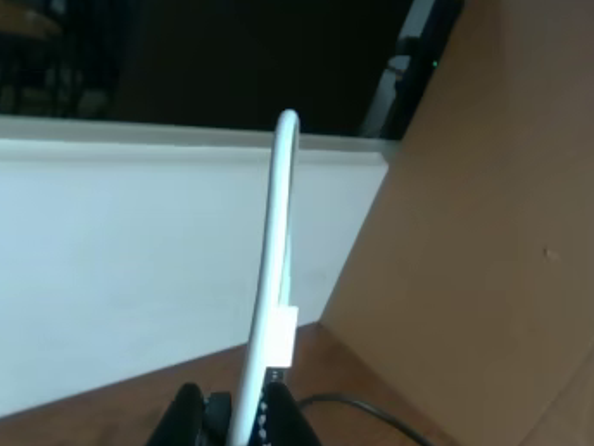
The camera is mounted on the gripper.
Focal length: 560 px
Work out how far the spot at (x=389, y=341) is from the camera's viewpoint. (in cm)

106.8 centimetres

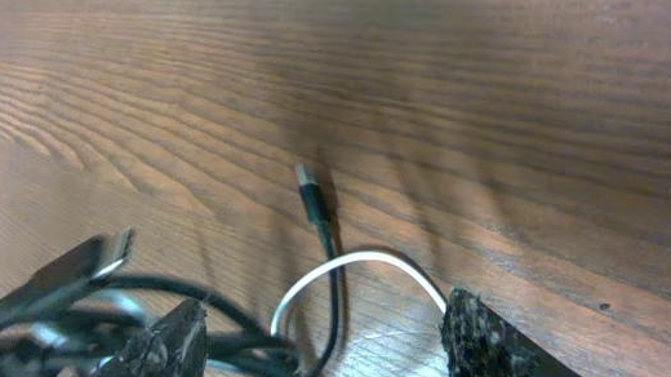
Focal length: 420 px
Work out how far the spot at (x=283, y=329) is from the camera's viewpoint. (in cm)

22.7 centimetres

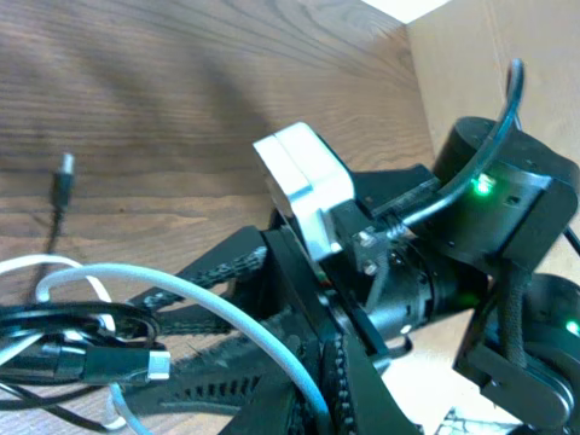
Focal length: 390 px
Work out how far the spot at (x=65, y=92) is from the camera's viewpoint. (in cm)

32.5 centimetres

